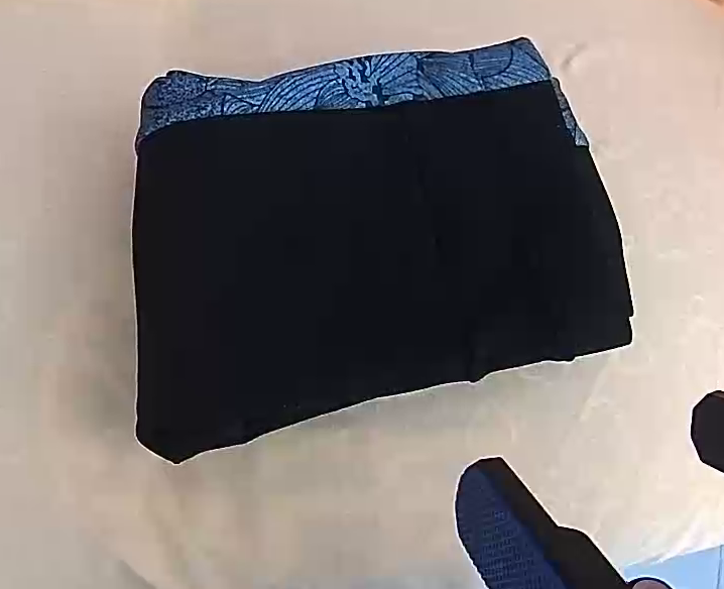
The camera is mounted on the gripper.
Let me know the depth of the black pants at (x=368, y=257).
35.1 cm.
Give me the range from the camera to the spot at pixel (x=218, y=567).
38.4 cm.
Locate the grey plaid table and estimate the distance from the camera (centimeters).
I'd need a view that shows the grey plaid table, and this one doesn't.
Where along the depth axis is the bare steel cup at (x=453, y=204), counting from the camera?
I can't see the bare steel cup here.
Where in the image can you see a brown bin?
This image doesn't seem to have a brown bin in it.
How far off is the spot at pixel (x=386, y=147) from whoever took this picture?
36.8 cm.
